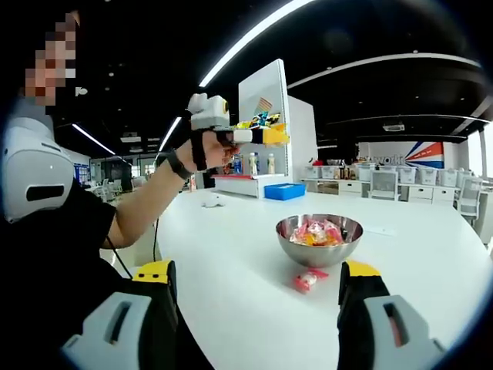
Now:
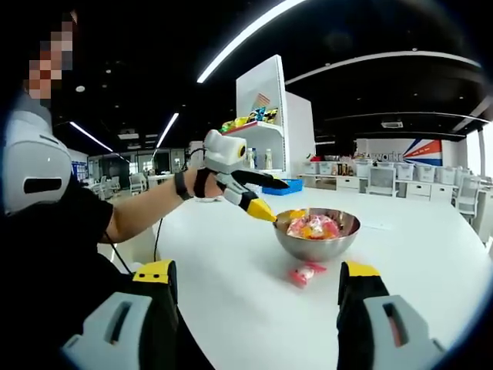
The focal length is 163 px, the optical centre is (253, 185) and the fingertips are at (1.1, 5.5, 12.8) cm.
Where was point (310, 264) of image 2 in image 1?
[313, 270]
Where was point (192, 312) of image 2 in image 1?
[194, 316]
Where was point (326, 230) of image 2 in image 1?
[329, 236]
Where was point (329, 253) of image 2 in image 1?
[332, 259]
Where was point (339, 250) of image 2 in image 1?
[342, 256]
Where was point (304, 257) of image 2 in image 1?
[307, 263]
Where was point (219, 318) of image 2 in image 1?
[221, 322]
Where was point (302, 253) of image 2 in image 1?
[305, 260]
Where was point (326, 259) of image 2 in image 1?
[328, 265]
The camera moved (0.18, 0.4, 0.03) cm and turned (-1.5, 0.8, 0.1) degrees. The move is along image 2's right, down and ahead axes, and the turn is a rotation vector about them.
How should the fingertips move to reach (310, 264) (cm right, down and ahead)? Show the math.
In image 1: (313, 270)
Lens distortion: too large to triangulate
Depth ≈ 29.4 cm
Right of the camera ≈ 11.8 cm
Down from the camera ≈ 16.4 cm
Offset = (right, down, depth) - fingertips = (11.8, 16.4, 29.4) - (1.1, 5.5, 12.8) = (10.7, 10.9, 16.6) cm
Is that point where the fingertips would close? no
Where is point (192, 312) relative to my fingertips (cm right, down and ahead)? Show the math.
In image 1: (194, 316)
Lens distortion: too large to triangulate
Depth ≈ 18.3 cm
Right of the camera ≈ -9.5 cm
Down from the camera ≈ 19.9 cm
Offset = (right, down, depth) - fingertips = (-9.5, 19.9, 18.3) - (1.1, 5.5, 12.8) = (-10.6, 14.4, 5.5) cm
Is that point where the fingertips would close? no
